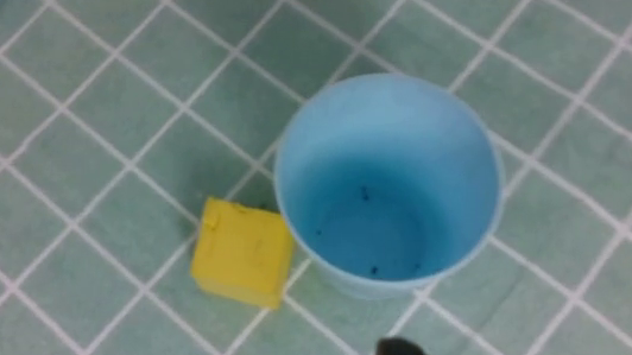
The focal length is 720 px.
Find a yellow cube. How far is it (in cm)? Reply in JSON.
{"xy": [242, 252], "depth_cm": 32.2}
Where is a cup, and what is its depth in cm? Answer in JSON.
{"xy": [385, 184], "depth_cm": 35.0}
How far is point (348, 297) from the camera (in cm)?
34.5
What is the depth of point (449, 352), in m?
0.33
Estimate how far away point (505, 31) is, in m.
0.40
